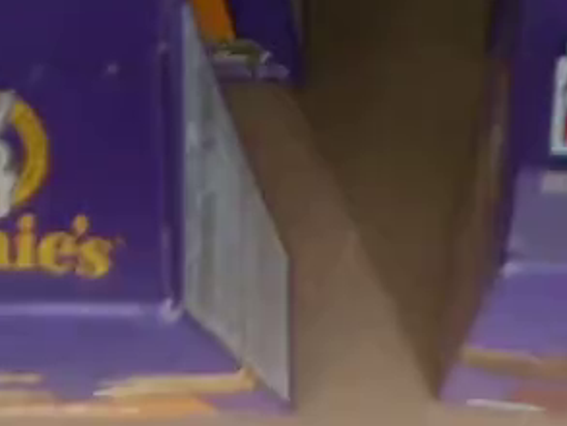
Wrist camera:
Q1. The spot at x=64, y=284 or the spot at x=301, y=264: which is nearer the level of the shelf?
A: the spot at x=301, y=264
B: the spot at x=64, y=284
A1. A: the spot at x=301, y=264

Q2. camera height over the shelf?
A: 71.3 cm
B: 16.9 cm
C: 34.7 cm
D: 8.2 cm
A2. C: 34.7 cm

